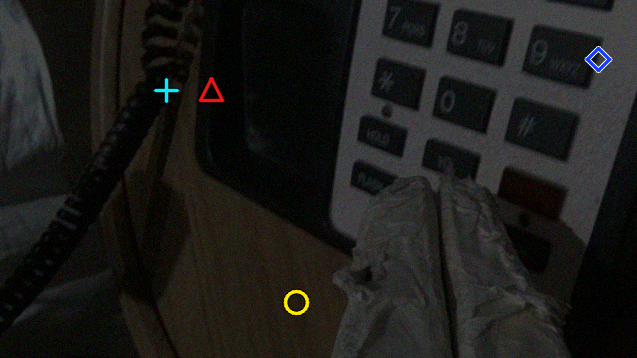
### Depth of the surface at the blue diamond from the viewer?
From the viewpoint of this photo, the surface at the blue diamond is 0.115 m away.

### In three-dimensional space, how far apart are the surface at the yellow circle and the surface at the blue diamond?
distance from the surface at the yellow circle to the surface at the blue diamond is roughly 0.145 m

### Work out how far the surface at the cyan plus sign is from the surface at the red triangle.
A string stretched from the surface at the cyan plus sign to the surface at the red triangle would measure 0.087 m.

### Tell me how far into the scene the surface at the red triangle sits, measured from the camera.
The depth of the surface at the red triangle is 0.206 m.

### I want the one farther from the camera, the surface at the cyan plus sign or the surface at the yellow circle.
Comparing the surface at the yellow circle and the surface at the cyan plus sign, the more distant object is the surface at the cyan plus sign.

